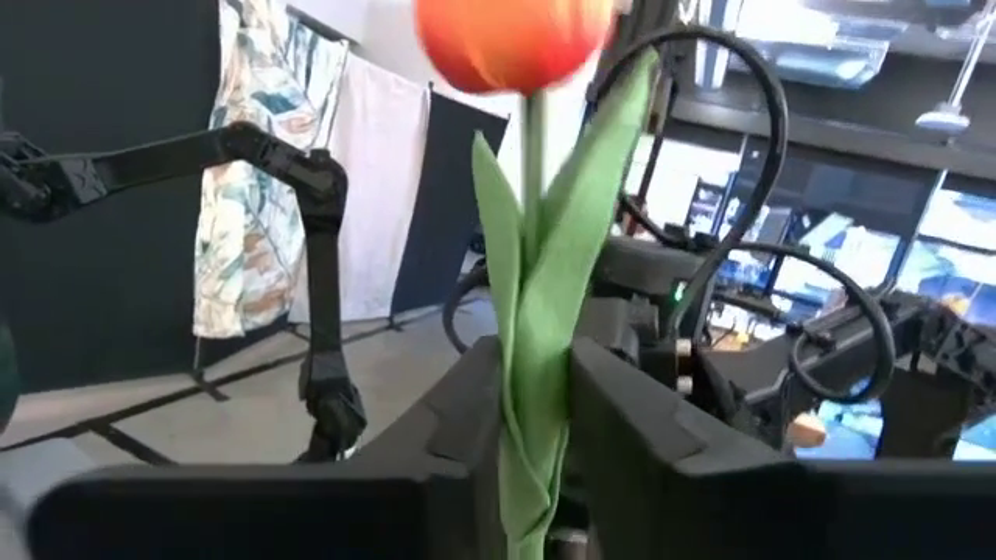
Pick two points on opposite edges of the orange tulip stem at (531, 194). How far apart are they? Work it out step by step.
True size ≈ 3.5 cm
Edges: (530, 270), (534, 92)
Size in pixels = √((534 − 530)² + (270 − 92)²) = 178 px
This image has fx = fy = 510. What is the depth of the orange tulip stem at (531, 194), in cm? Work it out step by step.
Distance from the camera = focal length × true size / size in pixels = 510 × 3.5 / 178 = 10.0 cm
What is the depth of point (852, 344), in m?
0.329
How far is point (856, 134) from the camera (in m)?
3.551
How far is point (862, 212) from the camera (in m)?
3.644
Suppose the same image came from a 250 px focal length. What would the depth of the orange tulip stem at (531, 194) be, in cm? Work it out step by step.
Distance from the camera = focal length × true size / size in pixels = 250 × 3.5 / 178 = 4.9 cm
